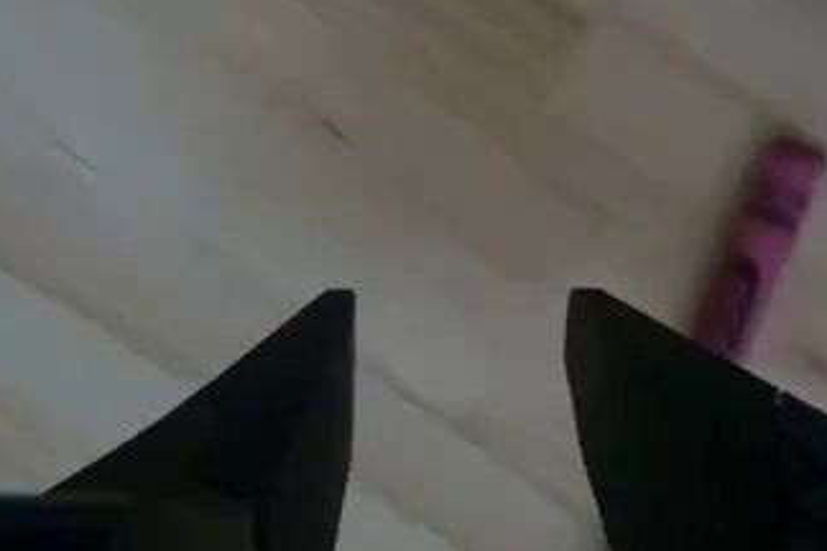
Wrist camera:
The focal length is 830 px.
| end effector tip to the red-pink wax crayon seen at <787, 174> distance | 2.4 in |
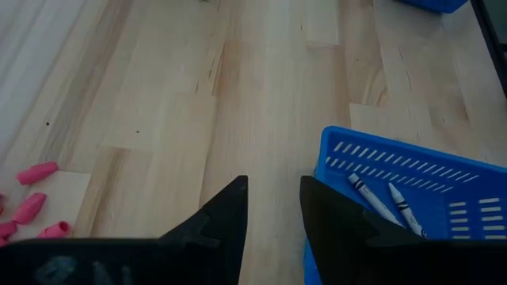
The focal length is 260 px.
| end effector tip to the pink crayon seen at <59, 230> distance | 7.1 in |
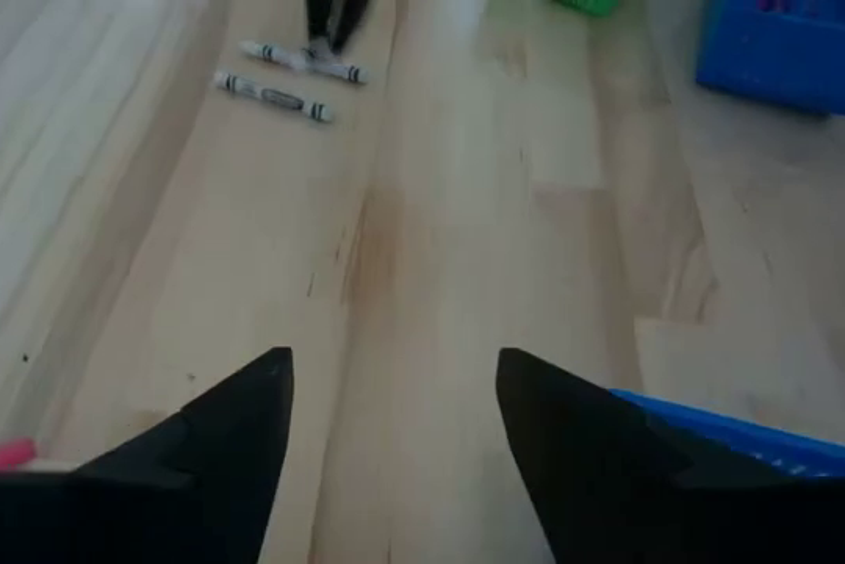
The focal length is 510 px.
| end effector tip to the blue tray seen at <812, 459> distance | 6.0 in |
